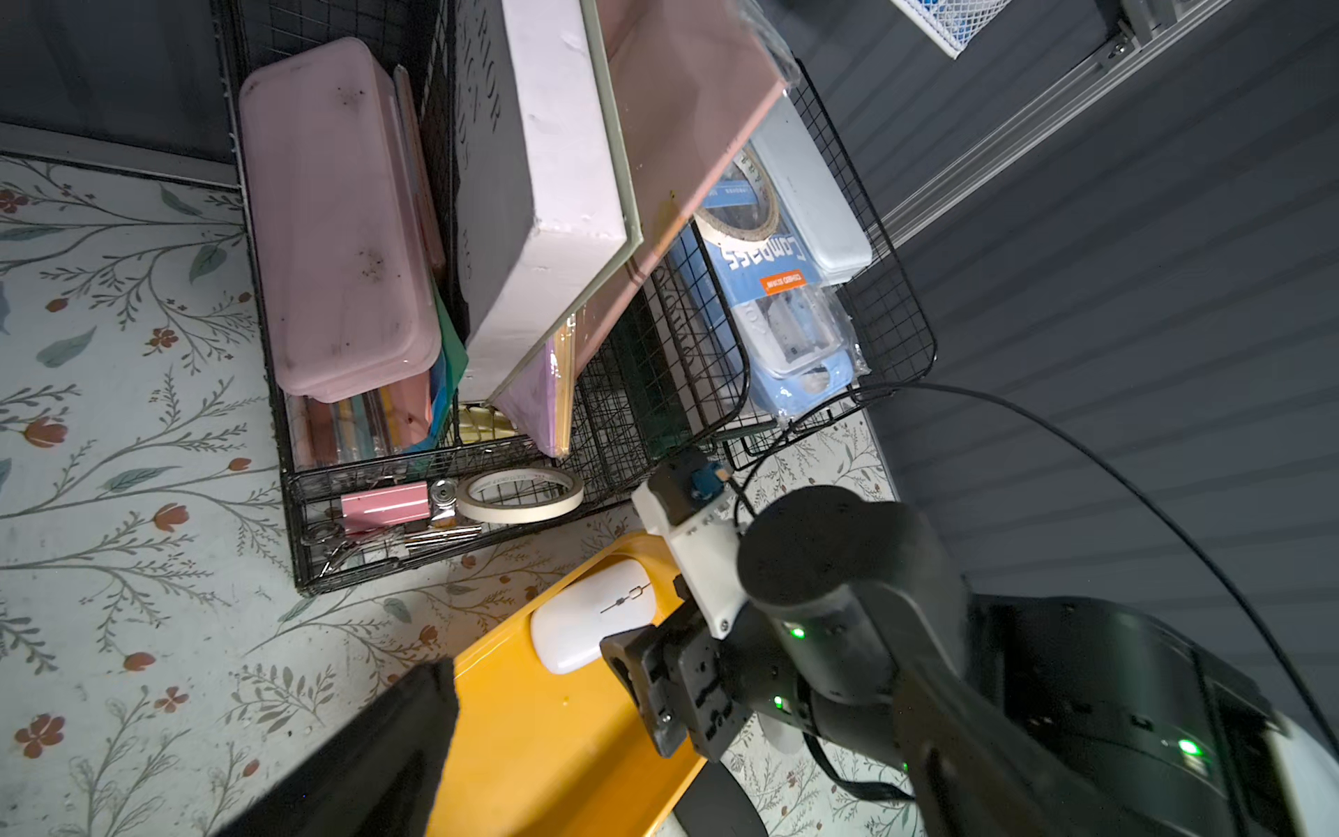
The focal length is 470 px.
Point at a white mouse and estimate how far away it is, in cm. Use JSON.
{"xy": [602, 605], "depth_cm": 37.5}
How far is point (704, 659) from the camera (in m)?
0.240
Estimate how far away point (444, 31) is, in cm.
25.4
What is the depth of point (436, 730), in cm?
8.9
